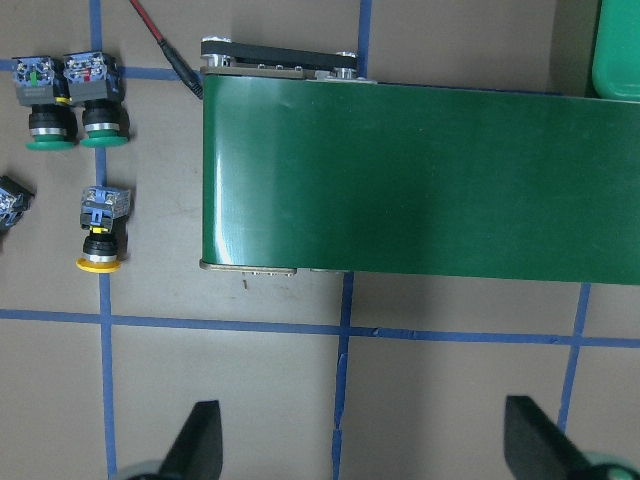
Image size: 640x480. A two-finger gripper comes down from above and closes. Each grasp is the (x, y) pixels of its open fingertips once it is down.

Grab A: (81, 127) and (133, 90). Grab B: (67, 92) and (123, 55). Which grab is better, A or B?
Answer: A

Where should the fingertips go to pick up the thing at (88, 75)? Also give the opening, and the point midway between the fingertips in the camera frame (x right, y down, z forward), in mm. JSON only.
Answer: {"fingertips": [[99, 49], [116, 152]], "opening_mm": 90, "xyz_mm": [-195, -127, 421]}

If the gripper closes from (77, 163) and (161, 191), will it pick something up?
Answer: No

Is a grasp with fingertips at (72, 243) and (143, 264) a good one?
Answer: Yes

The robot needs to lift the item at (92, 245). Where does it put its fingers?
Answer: [[72, 228], [146, 225]]

